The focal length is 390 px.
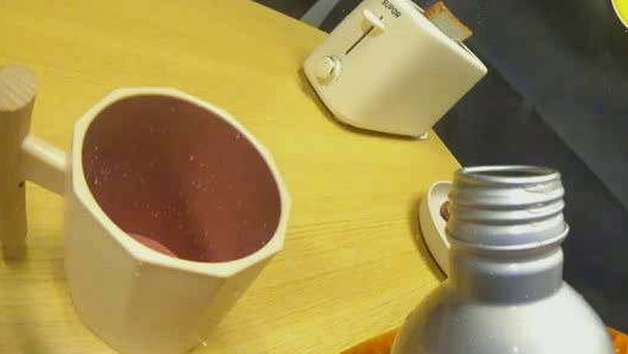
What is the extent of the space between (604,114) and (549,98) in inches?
4.23

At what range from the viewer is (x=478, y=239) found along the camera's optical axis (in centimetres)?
8.1

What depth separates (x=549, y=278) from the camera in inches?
3.04

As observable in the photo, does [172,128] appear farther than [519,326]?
Yes

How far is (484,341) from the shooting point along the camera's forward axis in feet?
0.253

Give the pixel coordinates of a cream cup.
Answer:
[169, 222]

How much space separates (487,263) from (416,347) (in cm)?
3.3

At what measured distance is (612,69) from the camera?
51.5 cm

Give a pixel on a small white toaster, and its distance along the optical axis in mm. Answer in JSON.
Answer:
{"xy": [392, 60], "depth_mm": 392}

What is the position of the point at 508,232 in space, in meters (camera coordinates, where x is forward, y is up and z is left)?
(0.077, -0.014, -0.041)

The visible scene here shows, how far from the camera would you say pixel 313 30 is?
2.178ft

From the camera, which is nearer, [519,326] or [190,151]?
[519,326]

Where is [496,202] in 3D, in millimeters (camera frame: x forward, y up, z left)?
(79, -7, -39)

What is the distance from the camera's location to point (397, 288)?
0.265 m

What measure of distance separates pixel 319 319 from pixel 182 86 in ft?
0.822

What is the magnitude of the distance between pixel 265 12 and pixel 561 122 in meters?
0.555

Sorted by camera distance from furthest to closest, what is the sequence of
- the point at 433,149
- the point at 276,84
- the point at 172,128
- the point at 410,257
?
the point at 433,149, the point at 276,84, the point at 410,257, the point at 172,128

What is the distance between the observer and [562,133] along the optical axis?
1.866ft

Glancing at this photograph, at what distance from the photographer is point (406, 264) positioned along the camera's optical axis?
292 millimetres
